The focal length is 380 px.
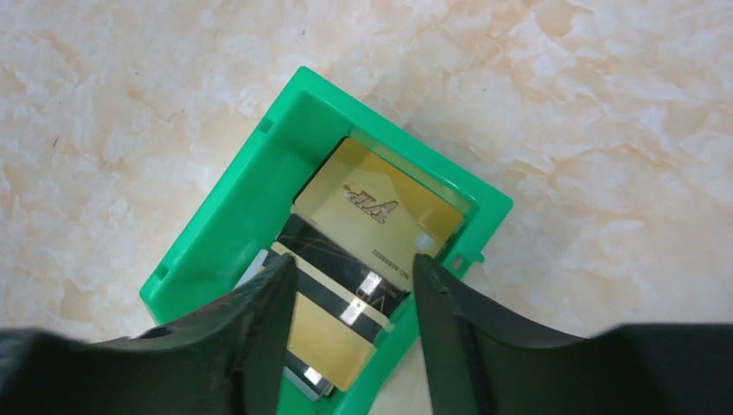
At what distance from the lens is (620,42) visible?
229 mm

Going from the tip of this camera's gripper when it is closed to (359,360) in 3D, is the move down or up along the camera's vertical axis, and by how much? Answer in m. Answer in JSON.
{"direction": "down", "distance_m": 0.068}

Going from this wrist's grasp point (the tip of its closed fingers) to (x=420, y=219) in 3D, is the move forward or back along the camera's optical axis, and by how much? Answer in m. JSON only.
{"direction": "forward", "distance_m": 0.064}

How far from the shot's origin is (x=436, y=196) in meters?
0.215

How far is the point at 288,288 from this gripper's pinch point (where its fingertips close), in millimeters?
34

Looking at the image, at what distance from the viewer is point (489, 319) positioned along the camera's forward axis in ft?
0.269

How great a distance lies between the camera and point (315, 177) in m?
0.227

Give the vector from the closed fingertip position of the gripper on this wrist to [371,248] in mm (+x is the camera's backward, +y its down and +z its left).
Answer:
(-67, 2, -7)

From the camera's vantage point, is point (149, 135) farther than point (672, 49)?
Yes

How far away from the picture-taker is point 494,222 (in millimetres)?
157

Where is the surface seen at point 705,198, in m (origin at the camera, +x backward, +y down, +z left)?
(-0.209, -0.007, -0.191)

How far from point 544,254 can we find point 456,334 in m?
0.168

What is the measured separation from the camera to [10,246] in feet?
1.002

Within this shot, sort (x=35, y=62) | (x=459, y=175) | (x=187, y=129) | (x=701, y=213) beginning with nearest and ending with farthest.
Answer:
1. (x=459, y=175)
2. (x=701, y=213)
3. (x=187, y=129)
4. (x=35, y=62)

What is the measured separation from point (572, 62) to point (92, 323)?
0.386m

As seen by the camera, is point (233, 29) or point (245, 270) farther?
point (233, 29)

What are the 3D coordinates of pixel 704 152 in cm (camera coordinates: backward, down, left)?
(-21.2, -3.3, -19.4)

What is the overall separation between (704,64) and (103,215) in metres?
0.422

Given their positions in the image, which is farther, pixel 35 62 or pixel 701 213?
pixel 35 62

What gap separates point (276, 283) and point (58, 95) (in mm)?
336

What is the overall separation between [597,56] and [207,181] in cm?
27.6

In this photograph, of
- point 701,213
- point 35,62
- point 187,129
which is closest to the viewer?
point 701,213

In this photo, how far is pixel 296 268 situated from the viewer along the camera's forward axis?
137 millimetres

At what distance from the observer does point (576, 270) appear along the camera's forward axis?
0.218m

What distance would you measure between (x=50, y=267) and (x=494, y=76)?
0.365 m

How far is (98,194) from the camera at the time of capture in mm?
294

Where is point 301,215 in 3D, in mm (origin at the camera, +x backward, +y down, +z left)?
(-228, 3, 40)
